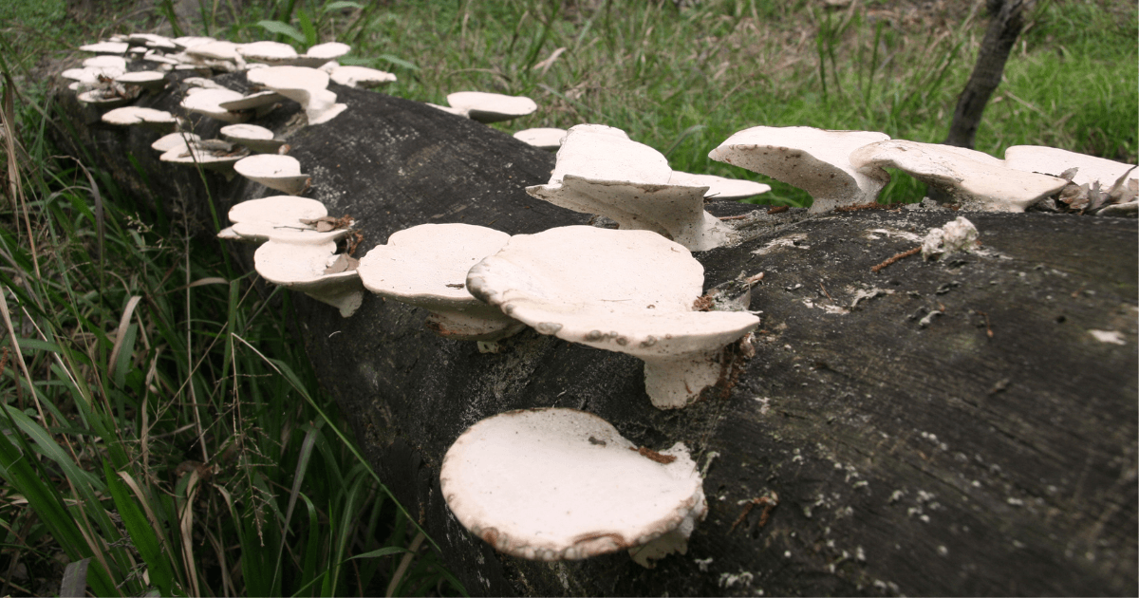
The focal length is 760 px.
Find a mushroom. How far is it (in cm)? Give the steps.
Pixel: (615, 301)
Opposite edges: (492, 255), (727, 344)
Span in the image = √((727 − 492)² + (344 − 255)²) = 251 px
Real span ≈ 11.0 cm
Depth = focal length × real span / span in the image = 760 × 11.0 / 251 = 33.3 cm
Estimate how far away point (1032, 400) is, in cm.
26.5
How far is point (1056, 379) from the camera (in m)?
0.27
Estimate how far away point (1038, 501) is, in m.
0.25
